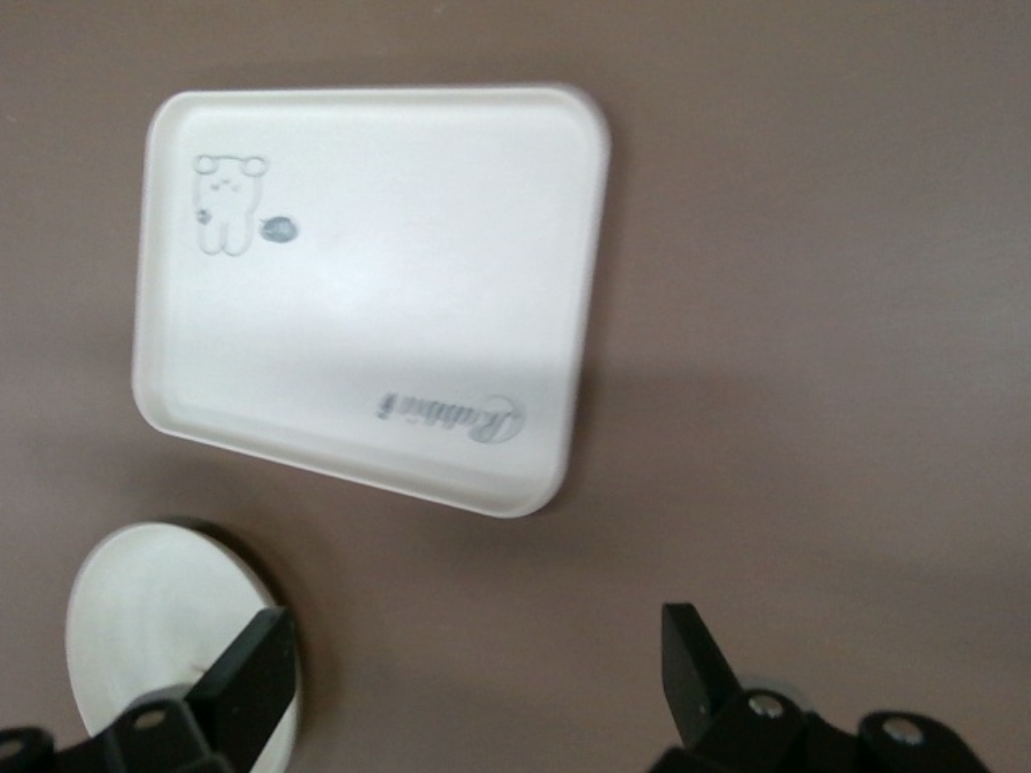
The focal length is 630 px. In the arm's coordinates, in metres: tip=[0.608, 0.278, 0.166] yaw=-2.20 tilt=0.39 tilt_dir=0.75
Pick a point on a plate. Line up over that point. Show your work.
Plate: at (144, 628)
Where the gripper would land: (619, 492)
Offset right in the picture ≈ -0.339 m
Offset up in the picture ≈ -0.121 m
Picture right, in the arm's axes = (cos(yaw), sin(yaw)) = (cos(-2.20), sin(-2.20)) = (-0.589, -0.808)
Picture up, in the arm's axes = (-sin(yaw), cos(yaw)) = (0.808, -0.589)
Move = offset right × picture right + offset up × picture up = -0.339 × (-0.589, -0.808) + (-0.121) × (0.808, -0.589) = (0.102, 0.345) m
Target = tip + move = (0.608, 0.278) + (0.102, 0.345) = (0.710, 0.623) m
Distance to move = √(0.102² + 0.345²) = 0.360 m
Already lined up (within 0.02 m)? 0.360 ≥ 0.02, so no
